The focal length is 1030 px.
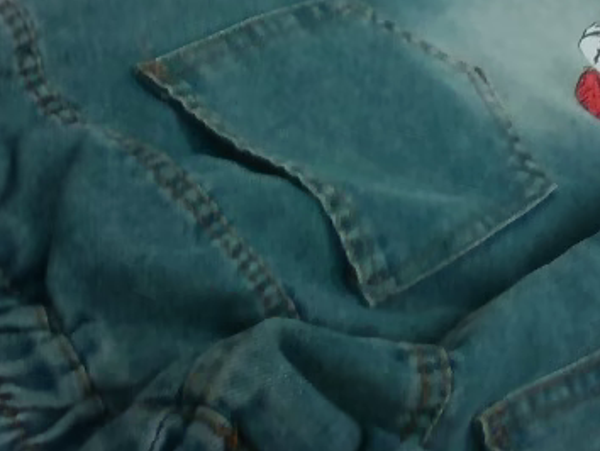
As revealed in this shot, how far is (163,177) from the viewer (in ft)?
0.925

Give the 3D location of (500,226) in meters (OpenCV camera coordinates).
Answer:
(0.066, 0.000, 0.344)

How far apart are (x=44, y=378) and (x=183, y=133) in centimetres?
10.3

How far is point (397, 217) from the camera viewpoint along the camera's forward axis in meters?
0.321

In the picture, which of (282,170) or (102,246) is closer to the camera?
(102,246)

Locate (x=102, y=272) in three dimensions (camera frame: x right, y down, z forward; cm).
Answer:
(-4.9, 1.2, 25.6)

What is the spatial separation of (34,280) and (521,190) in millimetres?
182

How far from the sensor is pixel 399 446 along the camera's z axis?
249mm

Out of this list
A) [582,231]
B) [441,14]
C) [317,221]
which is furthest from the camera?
[441,14]

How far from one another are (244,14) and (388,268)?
115 millimetres

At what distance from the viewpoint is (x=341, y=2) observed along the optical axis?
0.397m

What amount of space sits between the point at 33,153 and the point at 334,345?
3.74 inches

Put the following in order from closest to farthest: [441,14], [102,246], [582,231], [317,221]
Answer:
[102,246]
[317,221]
[582,231]
[441,14]

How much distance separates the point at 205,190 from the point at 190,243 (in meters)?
0.022

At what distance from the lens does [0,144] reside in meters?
0.270

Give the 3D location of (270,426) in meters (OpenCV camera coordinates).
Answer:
(-0.007, 0.047, 0.240)

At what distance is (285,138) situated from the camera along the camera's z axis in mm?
336

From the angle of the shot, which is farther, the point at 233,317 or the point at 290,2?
the point at 290,2

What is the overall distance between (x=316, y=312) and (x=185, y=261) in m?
0.040

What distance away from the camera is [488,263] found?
0.333 metres

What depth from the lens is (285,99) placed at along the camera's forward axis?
349 mm

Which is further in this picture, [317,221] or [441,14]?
[441,14]

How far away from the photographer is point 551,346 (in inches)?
12.15
